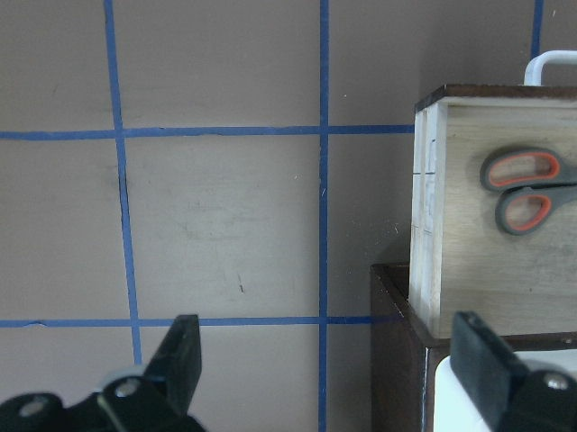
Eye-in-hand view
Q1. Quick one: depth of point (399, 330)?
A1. 38.1 cm.

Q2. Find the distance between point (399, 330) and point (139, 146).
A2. Around 35.1 cm.

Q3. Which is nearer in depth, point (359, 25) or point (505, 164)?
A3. Point (505, 164) is closer.

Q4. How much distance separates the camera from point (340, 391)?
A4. The depth is 54.8 cm.

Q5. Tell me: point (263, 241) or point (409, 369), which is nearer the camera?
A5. It's point (409, 369).

